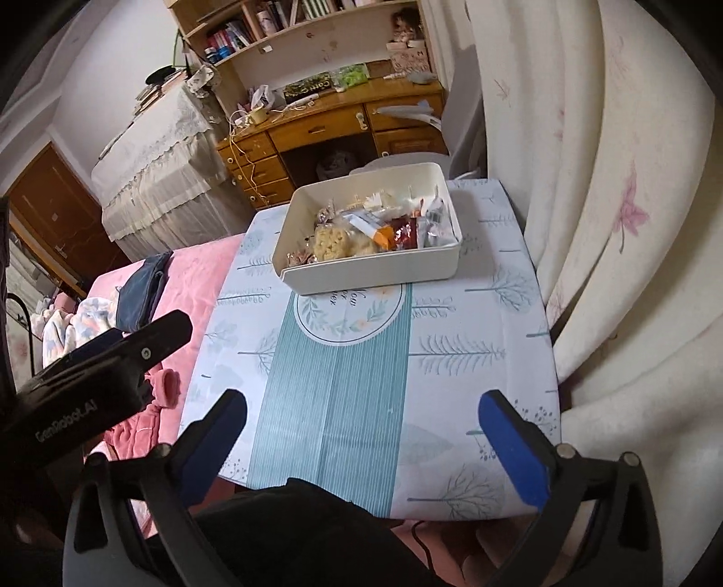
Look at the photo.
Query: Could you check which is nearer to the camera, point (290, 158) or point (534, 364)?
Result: Point (534, 364).
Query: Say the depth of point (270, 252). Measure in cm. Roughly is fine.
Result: 61 cm.
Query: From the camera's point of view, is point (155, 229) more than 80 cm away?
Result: Yes.
